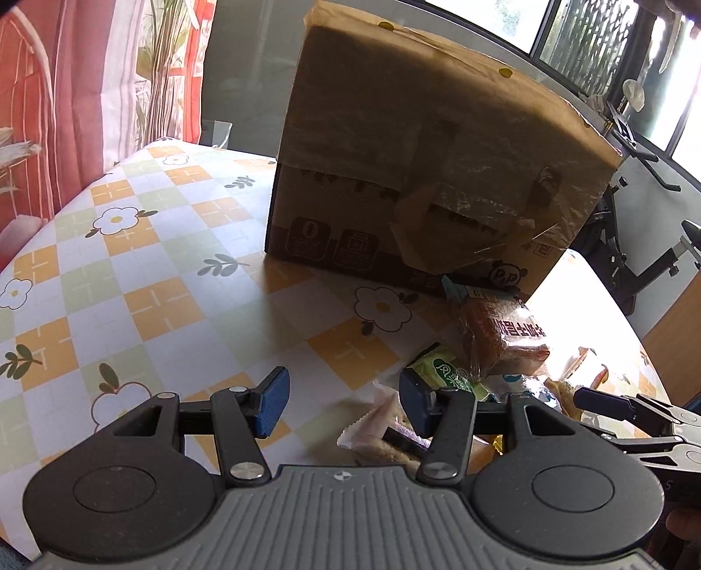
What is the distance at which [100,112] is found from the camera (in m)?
0.322

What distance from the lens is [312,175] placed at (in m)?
0.250

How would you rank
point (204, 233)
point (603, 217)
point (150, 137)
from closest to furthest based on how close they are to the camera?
point (204, 233)
point (150, 137)
point (603, 217)

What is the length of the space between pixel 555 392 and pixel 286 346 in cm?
24.9

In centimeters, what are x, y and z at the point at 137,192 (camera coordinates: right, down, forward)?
(-25.4, -13.0, 33.4)

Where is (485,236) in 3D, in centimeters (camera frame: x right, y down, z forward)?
(12.5, -5.4, 26.6)

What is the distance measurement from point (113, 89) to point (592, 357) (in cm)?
73.8

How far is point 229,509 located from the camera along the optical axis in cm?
4.8

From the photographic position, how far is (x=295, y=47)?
1.069m

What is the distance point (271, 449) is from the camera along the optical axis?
0.605 feet

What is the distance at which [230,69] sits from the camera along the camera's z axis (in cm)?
109.4

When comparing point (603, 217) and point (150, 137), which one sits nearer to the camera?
point (150, 137)

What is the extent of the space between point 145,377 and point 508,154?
31.6 centimetres

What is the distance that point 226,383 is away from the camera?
208mm

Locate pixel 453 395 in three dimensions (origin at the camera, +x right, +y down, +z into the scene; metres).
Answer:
(0.036, 0.032, 0.100)

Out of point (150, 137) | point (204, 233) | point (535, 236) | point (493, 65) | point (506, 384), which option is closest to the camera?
point (493, 65)

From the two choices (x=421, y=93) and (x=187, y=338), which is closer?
(x=421, y=93)

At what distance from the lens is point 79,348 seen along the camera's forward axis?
0.183m

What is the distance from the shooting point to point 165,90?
476mm

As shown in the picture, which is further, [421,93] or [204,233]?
[204,233]

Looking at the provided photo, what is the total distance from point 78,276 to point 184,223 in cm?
12.8

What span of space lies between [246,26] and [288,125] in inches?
50.97

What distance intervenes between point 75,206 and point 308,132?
30.3 centimetres
